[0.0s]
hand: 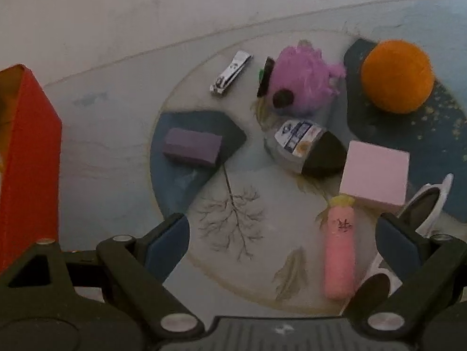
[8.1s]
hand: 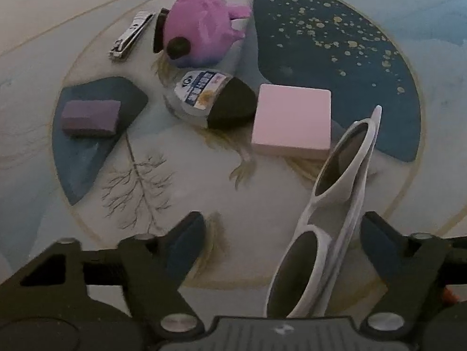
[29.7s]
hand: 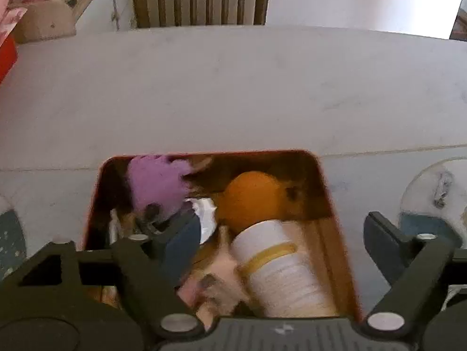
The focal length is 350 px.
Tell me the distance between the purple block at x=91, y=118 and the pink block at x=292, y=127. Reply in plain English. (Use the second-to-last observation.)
Roughly 4.7 in.
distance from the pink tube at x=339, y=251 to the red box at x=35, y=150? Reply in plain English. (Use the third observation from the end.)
Straight line: 8.1 in.
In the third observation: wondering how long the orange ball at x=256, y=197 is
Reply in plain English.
Around 2.2 in long.
